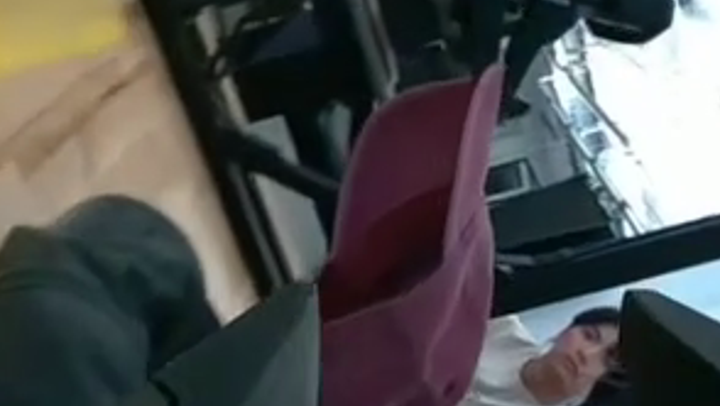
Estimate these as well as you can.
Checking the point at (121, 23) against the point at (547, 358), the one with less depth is the point at (121, 23).
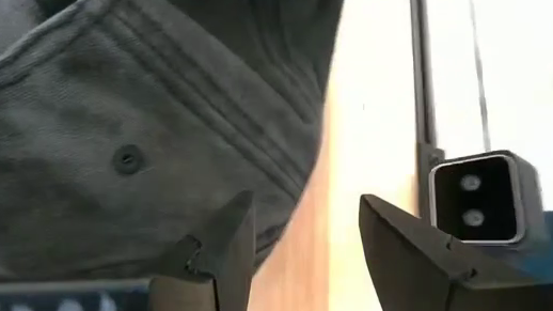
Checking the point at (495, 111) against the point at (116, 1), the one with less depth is the point at (116, 1).
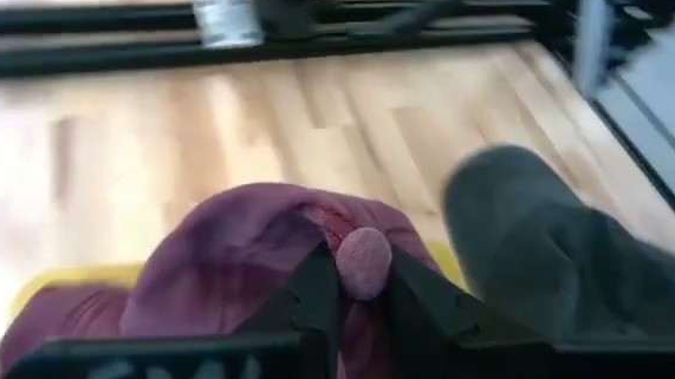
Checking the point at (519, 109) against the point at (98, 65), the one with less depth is the point at (98, 65).
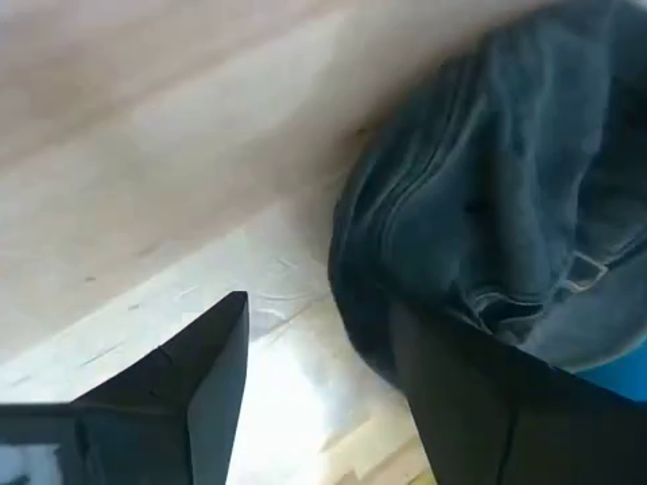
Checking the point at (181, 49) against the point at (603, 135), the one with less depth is the point at (181, 49).
